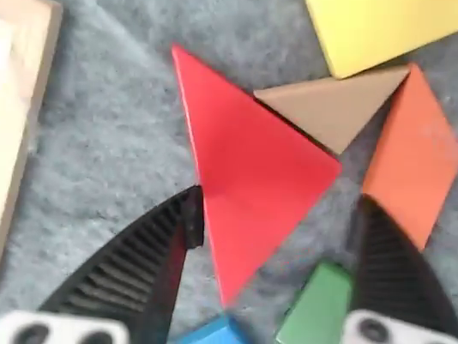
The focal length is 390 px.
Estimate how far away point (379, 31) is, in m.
0.115
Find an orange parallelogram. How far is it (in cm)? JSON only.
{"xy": [414, 157], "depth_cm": 12.9}
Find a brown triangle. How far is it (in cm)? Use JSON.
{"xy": [334, 108], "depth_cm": 12.5}
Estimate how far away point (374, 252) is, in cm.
9.6
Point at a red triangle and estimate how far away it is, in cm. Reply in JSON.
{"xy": [250, 169], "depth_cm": 12.9}
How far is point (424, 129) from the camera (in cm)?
12.7
